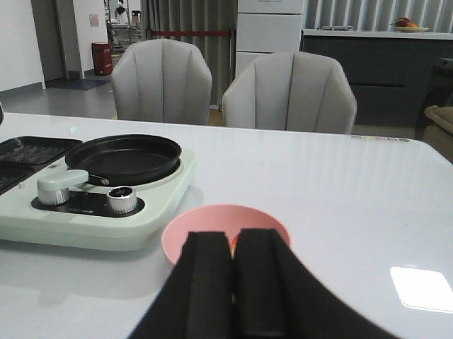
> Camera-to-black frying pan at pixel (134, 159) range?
553 mm
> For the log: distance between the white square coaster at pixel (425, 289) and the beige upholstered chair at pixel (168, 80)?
1604 mm
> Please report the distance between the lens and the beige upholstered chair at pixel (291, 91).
1334 mm
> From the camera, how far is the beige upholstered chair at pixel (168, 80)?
1796 mm
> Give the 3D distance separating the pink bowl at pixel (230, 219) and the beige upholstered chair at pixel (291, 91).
1009 mm
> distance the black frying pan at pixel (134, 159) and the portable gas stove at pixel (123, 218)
183 mm
